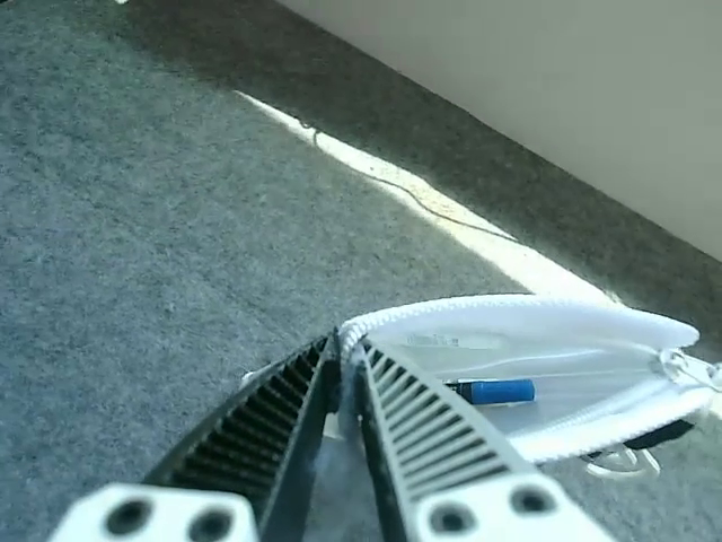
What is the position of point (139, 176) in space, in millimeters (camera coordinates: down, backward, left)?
(-68, -373, 161)

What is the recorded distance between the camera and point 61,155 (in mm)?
367

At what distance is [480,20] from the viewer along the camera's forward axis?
0.434 meters

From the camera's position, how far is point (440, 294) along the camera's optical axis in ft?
1.252

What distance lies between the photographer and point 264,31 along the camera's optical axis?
494 mm

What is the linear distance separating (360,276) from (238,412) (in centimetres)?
27.5

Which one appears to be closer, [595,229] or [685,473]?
[685,473]

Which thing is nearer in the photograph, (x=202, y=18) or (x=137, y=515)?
(x=137, y=515)

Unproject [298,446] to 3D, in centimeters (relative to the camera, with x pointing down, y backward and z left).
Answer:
(3.4, -9.8, 1.2)

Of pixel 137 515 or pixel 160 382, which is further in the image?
pixel 160 382

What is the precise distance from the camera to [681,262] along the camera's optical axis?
1.514 feet

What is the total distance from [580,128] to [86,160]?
0.406m

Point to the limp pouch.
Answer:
[531,338]

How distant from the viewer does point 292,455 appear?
9.3cm

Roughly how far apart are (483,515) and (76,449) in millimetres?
269

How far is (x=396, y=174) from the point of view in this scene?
43.6cm

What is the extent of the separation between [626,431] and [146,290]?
0.286m

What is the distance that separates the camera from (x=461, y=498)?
0.244 feet
